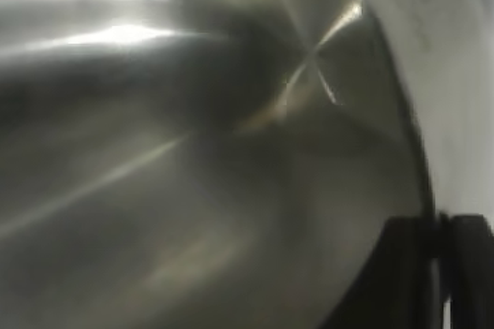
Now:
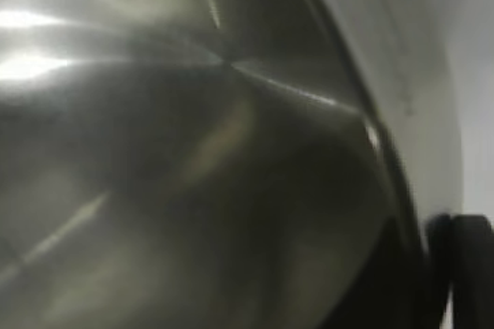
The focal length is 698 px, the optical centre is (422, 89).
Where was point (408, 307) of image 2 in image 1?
on the gripper
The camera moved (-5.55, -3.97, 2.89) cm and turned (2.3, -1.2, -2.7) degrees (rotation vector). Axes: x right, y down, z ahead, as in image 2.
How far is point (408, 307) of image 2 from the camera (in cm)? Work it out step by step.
In image 1: it moves with the camera, so can't triangulate
Estimated depth ≈ 8.9 cm
